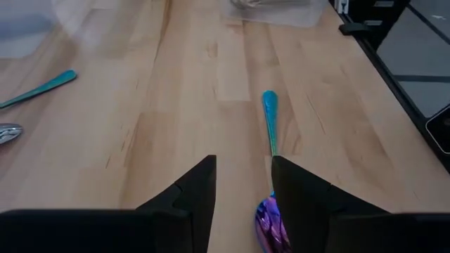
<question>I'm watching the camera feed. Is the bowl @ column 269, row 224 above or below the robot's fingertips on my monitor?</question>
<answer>In the shot, the bowl @ column 269, row 224 is below the robot's fingertips.</answer>
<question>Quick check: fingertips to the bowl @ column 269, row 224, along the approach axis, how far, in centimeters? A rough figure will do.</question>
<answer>Measured along the approach axis, the fingertips are short of the bowl @ column 269, row 224 by 4 cm.</answer>
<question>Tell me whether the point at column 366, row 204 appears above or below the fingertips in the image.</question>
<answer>The point at column 366, row 204 appears below the fingertips in the image.</answer>
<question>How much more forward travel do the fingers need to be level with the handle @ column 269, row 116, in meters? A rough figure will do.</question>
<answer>Along where the gripper points, the separation between its tips and the handle @ column 269, row 116 is 0.17 m.</answer>
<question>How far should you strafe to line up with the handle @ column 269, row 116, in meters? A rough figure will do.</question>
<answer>The horizontal offset in the image from the tool tip to the handle @ column 269, row 116 is 0.04 m right.</answer>
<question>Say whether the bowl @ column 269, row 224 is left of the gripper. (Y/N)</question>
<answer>N</answer>
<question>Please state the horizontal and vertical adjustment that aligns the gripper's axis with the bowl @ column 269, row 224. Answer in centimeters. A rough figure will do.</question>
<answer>The alignment correction needed for the bowl @ column 269, row 224 in the end effector's frame is 2 cm right and 8 cm down.</answer>
